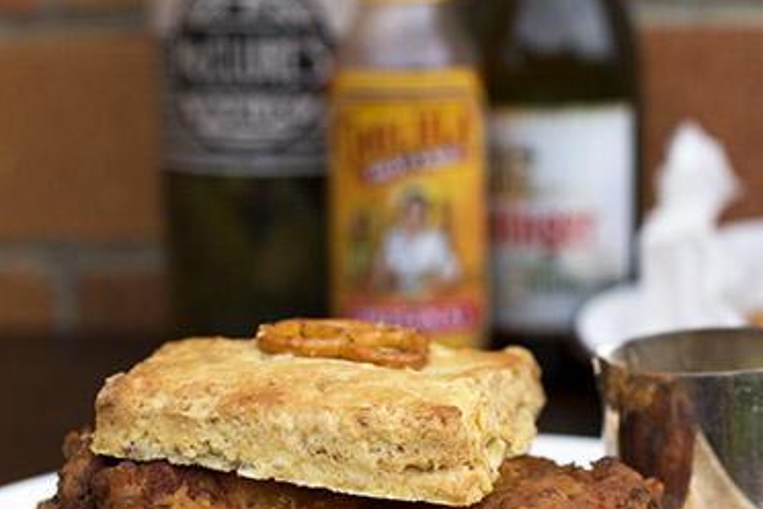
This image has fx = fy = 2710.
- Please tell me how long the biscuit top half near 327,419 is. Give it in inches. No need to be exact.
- 4 in
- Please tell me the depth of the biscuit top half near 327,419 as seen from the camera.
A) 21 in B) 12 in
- A
